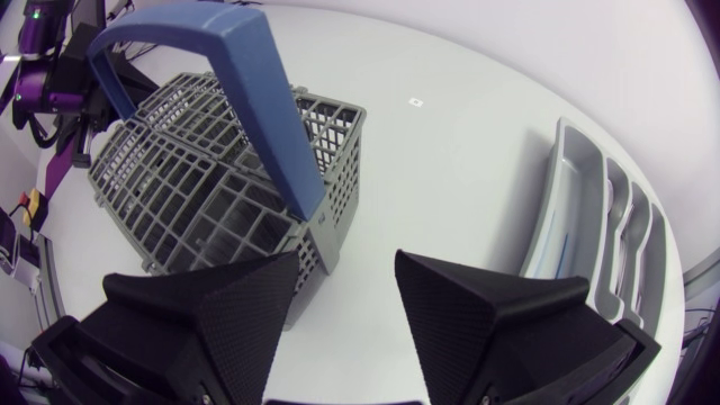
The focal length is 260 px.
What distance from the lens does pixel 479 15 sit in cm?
38.6

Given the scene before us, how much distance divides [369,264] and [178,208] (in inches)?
6.43

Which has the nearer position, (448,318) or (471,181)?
(448,318)

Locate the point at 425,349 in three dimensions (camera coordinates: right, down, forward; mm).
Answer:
(30, 63, 83)

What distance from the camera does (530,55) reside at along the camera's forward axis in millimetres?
378

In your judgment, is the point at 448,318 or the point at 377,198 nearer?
the point at 448,318

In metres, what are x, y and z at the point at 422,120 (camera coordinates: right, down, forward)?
(0.096, -0.091, 0.320)

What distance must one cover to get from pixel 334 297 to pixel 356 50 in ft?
1.381

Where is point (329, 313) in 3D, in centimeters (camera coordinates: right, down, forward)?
(-1.8, 10.6, 20.0)

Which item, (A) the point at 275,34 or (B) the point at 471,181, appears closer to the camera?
(B) the point at 471,181

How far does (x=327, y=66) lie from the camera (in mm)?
398

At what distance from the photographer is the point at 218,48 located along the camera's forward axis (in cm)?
5.2

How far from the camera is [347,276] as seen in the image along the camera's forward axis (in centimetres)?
21.8

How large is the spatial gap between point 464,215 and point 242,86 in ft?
0.795

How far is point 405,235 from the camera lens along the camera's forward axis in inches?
9.33

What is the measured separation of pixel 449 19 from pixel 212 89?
1.668 ft

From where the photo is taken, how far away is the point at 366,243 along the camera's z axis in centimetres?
23.4

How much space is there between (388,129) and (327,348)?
253 mm

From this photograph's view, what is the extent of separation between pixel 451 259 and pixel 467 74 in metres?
0.334

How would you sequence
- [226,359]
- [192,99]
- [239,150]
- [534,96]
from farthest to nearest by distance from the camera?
1. [534,96]
2. [192,99]
3. [239,150]
4. [226,359]

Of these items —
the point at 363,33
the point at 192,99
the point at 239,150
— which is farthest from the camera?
the point at 363,33

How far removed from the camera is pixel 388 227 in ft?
0.795

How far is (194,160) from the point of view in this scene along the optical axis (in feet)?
0.482
